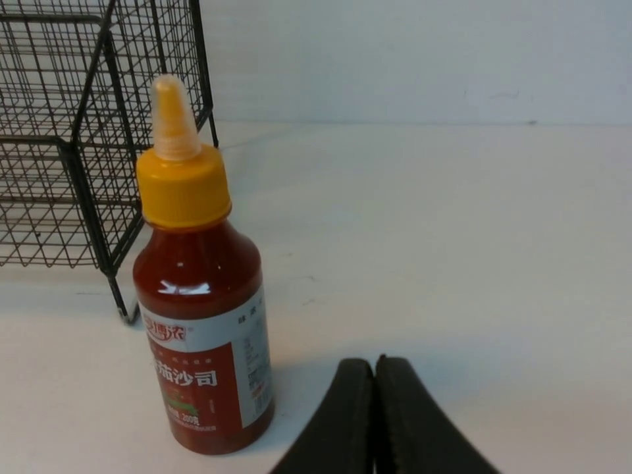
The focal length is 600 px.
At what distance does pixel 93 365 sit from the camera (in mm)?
351

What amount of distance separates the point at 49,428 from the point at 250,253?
0.516 ft

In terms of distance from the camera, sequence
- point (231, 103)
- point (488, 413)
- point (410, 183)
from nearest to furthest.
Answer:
point (488, 413) → point (410, 183) → point (231, 103)

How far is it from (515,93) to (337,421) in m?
0.538

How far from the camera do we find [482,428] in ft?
1.012

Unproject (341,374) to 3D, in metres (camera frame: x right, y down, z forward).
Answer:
(0.005, 0.025, 0.107)

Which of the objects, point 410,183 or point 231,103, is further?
point 231,103

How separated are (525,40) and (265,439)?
42.0 cm

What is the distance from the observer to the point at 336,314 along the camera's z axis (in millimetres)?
379

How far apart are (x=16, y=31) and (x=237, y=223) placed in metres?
0.299

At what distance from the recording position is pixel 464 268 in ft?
1.349

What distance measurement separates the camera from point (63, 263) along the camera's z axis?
16.71 inches

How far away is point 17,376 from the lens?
1.135ft

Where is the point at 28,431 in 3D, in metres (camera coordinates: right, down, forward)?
(-0.148, 0.101, 0.316)

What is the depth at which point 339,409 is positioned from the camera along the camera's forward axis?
9.4 cm

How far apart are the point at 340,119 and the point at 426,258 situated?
22.9cm

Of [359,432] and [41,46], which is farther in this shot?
[41,46]

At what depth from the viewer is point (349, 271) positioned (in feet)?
1.351

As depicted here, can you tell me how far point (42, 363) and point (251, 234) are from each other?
16.4cm

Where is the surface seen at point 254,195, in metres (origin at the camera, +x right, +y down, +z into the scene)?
(-0.050, -0.034, 0.493)

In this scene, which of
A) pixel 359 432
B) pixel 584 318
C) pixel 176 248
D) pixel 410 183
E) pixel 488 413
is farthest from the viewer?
pixel 410 183

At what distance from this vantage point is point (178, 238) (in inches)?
9.20

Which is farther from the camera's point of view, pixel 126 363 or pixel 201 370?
pixel 126 363
